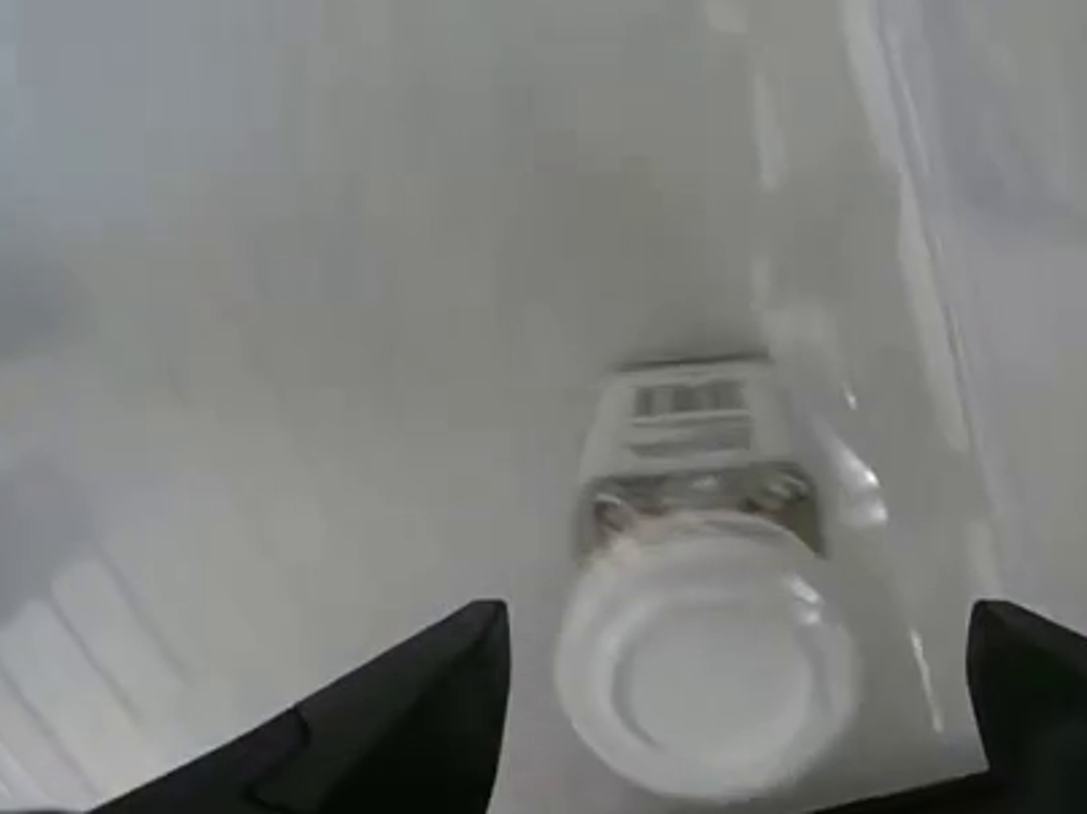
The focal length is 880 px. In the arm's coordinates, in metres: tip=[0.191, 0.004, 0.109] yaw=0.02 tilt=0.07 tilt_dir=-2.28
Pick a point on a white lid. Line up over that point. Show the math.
White lid: pixel (708, 677)
Going straight down, the gripper lands at: (745, 582)
Offset right in the picture ≈ -0.005 m
Offset up in the picture ≈ -0.016 m
Picture right, in the arm's axes = (cos(yaw), sin(yaw)) = (cos(0.02), sin(0.02)) = (1.000, 0.020)
Picture up, in the arm's axes = (-sin(yaw), cos(yaw)) = (-0.020, 1.000)
Move = offset right × picture right + offset up × picture up = -0.005 × (1.000, 0.020) + (-0.016) × (-0.020, 1.000) = (-0.005, -0.016) m
Target = tip + move = (0.191, 0.004) + (-0.005, -0.016) = (0.186, -0.012) m
Distance to move = √((-0.005)² + (-0.016)²) = 0.017 m
Lined up before moving (within 0.02 m)? 0.017 < 0.02, so yes
